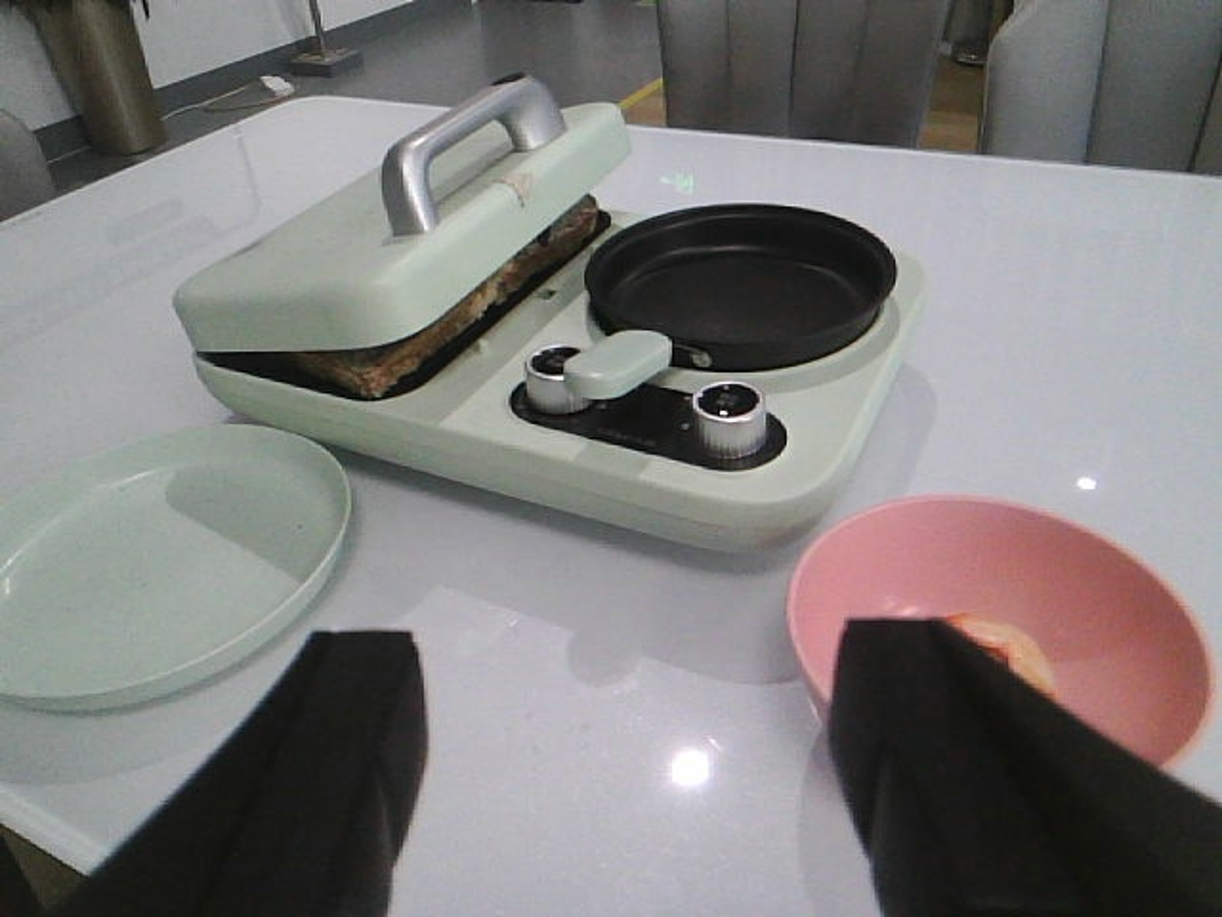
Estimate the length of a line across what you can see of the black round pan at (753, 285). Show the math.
Physical size ≈ 15.6 cm
Edge pixels: (587, 287), (890, 287)
Size in pixels = 890 - 587 = 303 px
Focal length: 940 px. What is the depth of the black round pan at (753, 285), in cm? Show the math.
Depth = focal length × physical size / size in pixels = 940 × 15.6 / 303 = 48.4 cm
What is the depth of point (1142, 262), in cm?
64.2
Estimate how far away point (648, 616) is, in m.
0.411
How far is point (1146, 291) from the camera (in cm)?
61.0
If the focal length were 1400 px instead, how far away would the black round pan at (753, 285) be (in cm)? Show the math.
Depth = focal length × physical size / size in pixels = 1400 × 15.6 / 303 = 72.1 cm
